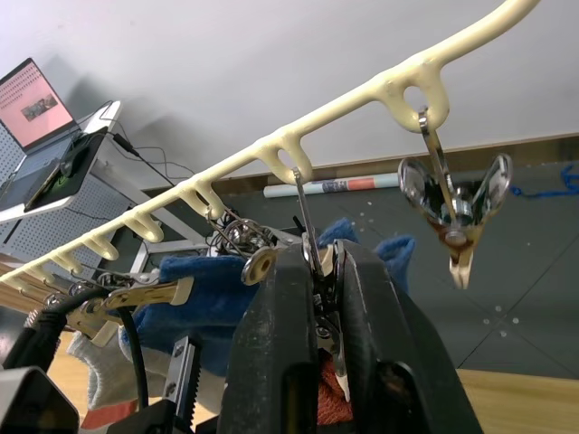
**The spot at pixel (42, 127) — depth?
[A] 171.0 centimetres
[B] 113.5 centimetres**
B

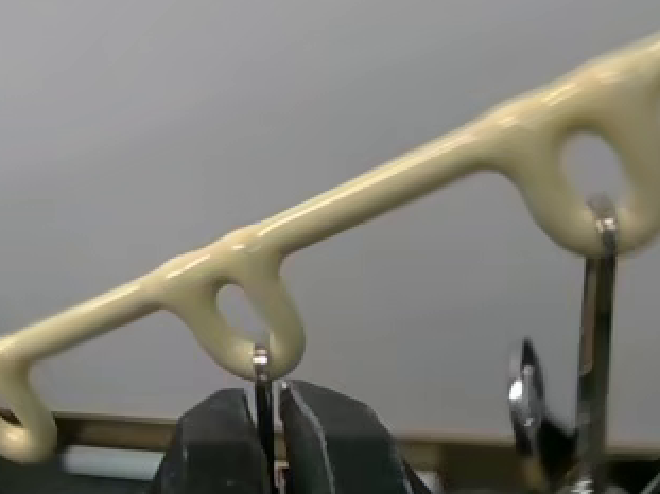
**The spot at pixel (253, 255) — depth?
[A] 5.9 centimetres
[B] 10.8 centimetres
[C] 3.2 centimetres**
B

